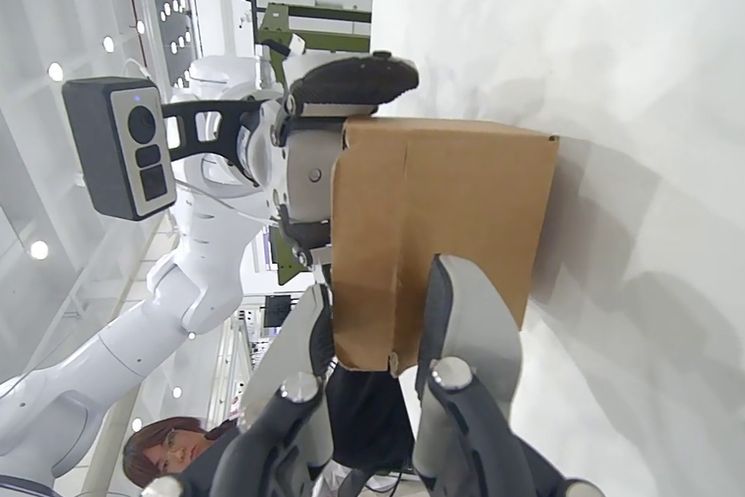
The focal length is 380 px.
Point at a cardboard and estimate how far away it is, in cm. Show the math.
Position in the image: (439, 220)
Endpoints: (333, 243), (536, 253)
Size in the image = sqrt((536 - 333)**2 + (253 - 243)**2) = 203 px
Actual size ~ 7.8 cm
Distance = focal length * actual size / size in the image = 380 * 7.8 / 203 = 14.6 cm
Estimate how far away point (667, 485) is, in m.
0.116
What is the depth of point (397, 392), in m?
0.725
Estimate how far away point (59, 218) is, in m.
4.859
